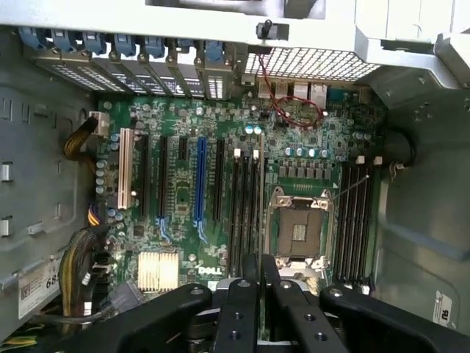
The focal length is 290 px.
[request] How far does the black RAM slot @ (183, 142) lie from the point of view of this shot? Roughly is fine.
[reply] 0.32 m
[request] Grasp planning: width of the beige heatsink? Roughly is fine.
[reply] 0.04 m
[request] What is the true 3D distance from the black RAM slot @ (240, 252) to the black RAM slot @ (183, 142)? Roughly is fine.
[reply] 0.14 m
